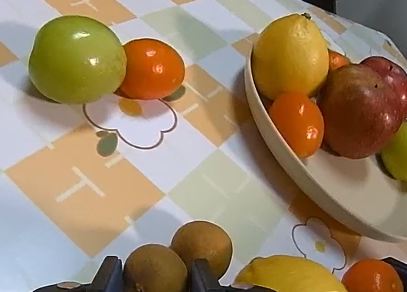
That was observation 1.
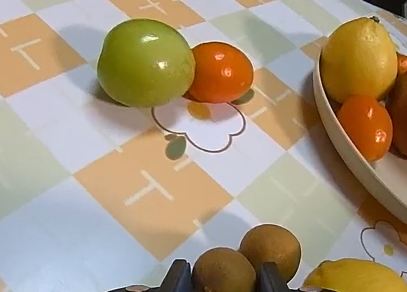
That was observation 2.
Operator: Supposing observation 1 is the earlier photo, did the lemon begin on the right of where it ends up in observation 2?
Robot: No
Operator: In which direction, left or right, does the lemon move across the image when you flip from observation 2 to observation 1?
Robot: Left
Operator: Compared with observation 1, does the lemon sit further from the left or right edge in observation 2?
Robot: Left
